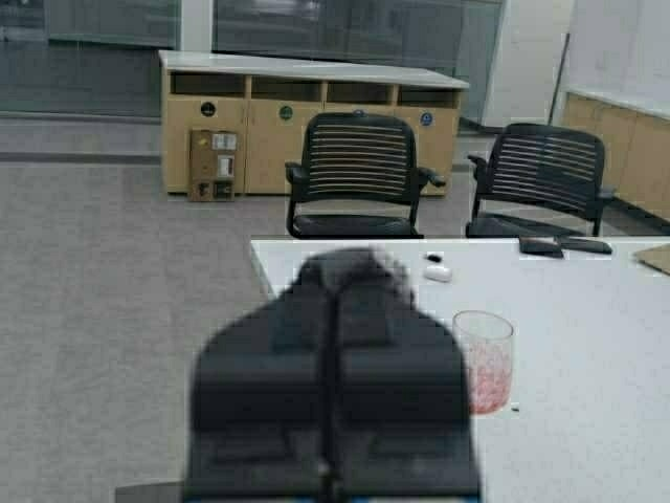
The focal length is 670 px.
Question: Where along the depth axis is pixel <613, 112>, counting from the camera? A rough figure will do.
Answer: 4.9 m

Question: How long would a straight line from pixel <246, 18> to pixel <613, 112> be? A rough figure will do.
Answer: 3.3 m

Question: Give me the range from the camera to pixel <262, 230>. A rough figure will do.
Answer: 3.8 m

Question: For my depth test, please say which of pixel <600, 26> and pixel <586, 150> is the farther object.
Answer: Pixel <600, 26>

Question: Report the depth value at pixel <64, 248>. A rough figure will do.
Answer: 3.3 m

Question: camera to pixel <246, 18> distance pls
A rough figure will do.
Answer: 6.1 m

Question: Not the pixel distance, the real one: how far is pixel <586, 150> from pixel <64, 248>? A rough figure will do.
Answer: 2.4 m

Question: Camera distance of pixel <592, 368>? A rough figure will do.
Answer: 1.0 m

